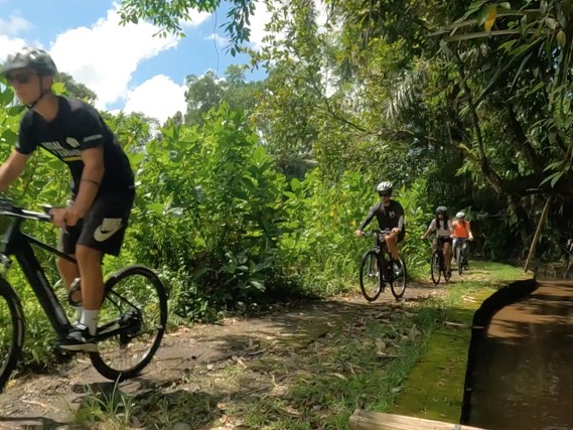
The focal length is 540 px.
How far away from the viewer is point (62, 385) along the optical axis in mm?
3199

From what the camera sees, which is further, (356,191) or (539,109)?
(356,191)

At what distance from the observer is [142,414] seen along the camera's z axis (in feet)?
9.06

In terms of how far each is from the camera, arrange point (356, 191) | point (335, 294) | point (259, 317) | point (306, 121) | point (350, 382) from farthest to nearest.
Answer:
point (306, 121) > point (356, 191) > point (335, 294) > point (259, 317) > point (350, 382)

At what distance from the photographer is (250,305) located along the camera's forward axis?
5.53 meters

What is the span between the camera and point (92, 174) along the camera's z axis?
2.67 m

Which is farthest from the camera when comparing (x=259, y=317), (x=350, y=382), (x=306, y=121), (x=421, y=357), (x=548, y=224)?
(x=548, y=224)

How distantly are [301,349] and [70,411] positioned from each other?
1895mm

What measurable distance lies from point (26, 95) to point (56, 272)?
1800 millimetres

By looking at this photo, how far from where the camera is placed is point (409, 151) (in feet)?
55.9

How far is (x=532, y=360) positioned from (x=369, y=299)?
205 cm

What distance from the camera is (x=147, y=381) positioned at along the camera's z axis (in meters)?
3.33

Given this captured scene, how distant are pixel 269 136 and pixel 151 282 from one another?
9.74 m

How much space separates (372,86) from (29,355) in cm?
1026

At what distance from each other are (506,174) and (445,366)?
384 inches

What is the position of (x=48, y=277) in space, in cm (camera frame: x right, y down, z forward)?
(-179, 47, 407)

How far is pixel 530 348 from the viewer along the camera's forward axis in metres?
6.22

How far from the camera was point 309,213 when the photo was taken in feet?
26.0

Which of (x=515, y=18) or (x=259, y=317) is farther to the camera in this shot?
(x=259, y=317)

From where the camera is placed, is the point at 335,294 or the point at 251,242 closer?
the point at 251,242

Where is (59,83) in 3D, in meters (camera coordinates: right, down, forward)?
(-1.61, -0.94, 3.84)

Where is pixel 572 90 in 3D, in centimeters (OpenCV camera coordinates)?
(198, -86, 370)

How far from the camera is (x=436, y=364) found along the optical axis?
13.0 ft
